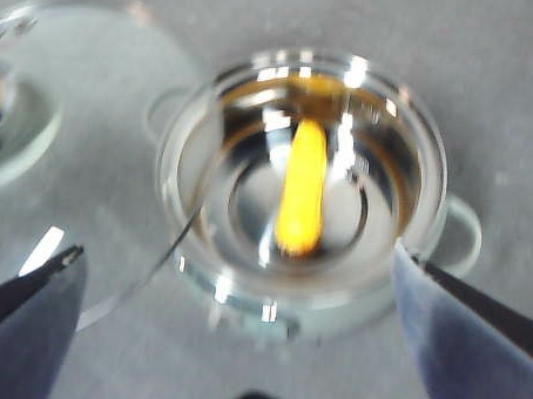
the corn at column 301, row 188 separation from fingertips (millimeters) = 342
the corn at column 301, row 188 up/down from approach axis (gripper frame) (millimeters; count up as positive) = -125
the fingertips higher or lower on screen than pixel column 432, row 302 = higher
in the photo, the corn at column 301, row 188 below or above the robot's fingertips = above
